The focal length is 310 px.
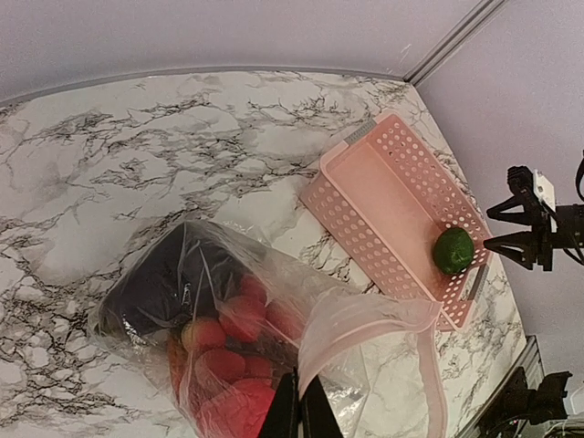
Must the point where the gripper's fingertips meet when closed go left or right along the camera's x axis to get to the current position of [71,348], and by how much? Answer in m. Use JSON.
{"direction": "left", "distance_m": 0.232}

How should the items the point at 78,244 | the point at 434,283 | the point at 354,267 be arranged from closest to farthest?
the point at 78,244, the point at 354,267, the point at 434,283

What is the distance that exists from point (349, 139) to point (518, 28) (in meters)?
0.511

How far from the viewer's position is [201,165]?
0.372 meters

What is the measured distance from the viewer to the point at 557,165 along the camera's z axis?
0.471 metres

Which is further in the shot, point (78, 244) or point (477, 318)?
point (477, 318)

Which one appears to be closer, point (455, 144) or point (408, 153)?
point (408, 153)

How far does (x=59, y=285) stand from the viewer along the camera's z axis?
0.254 meters

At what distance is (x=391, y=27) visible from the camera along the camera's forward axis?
1.657 feet

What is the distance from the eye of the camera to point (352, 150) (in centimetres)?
42.8

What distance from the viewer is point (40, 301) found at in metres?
0.239

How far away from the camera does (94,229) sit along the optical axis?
0.953ft

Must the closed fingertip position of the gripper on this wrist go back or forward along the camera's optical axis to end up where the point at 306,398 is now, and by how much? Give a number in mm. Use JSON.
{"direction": "back", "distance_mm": 18}

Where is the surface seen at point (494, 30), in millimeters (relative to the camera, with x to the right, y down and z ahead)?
(436, -432, 493)

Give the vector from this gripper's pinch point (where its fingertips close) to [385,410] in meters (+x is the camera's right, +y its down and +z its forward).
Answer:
(0.118, 0.198, 0.263)

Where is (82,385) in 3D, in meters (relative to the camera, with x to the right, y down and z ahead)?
(-0.218, 0.162, 0.230)

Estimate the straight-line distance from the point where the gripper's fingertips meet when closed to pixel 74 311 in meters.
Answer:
0.285

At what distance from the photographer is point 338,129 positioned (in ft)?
1.643

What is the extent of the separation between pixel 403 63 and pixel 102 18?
63.2 cm

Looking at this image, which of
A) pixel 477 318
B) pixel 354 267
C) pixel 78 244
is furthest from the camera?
pixel 477 318

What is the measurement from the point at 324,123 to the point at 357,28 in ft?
0.677

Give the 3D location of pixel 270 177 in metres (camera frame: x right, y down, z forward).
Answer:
(-0.037, -0.064, 0.409)

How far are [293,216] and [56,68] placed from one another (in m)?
0.407

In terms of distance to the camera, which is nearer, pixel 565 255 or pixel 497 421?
pixel 497 421

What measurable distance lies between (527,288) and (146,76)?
0.880 meters

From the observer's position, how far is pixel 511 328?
537 millimetres

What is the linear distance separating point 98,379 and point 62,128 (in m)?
0.307
